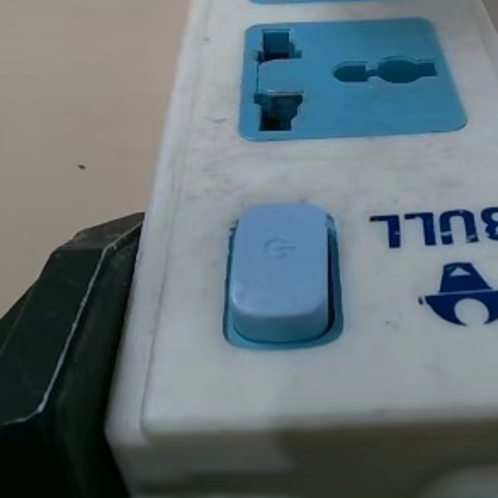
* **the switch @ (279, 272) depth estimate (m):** 0.07
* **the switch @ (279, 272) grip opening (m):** 0.01
